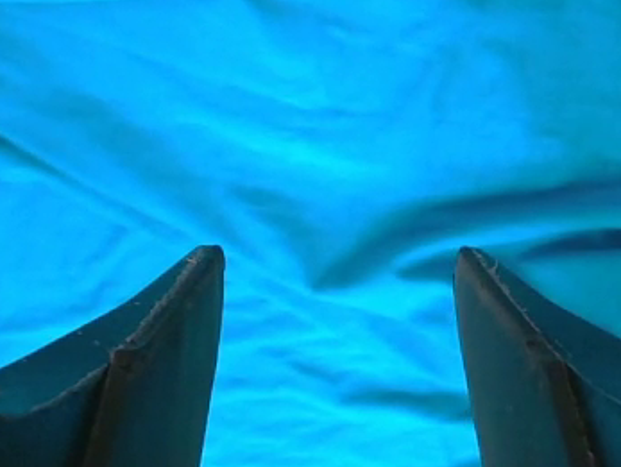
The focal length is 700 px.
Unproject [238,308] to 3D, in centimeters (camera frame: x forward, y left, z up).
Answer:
(32.6, 3.2, -3.4)

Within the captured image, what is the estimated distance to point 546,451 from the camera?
0.087 meters

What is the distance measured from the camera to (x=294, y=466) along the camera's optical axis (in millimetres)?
395

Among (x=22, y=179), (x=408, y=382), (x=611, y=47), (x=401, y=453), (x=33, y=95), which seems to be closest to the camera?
(x=611, y=47)

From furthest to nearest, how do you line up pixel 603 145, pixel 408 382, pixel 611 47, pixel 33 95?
1. pixel 408 382
2. pixel 33 95
3. pixel 603 145
4. pixel 611 47

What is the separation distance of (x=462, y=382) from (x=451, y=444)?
50 mm

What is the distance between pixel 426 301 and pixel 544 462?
0.191 metres

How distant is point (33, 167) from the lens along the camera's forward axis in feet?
0.928

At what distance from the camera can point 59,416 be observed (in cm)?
7.0

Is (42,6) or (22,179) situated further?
(22,179)

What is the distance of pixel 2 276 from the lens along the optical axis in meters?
0.342

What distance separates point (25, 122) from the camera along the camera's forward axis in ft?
0.904

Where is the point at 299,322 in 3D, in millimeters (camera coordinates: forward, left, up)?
(324, 4, -40)

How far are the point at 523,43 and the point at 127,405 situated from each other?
0.605 ft

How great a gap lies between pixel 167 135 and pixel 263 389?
0.480 ft

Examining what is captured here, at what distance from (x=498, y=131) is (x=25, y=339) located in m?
0.258

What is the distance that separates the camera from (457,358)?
310 mm

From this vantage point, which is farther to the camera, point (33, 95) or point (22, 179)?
point (22, 179)

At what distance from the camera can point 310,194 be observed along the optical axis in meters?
0.275

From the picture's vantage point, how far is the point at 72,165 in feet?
0.917

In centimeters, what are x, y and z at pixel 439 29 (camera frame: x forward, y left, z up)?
(22.6, -4.3, 6.8)

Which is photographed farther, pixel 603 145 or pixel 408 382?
pixel 408 382

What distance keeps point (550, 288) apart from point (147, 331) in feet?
0.691
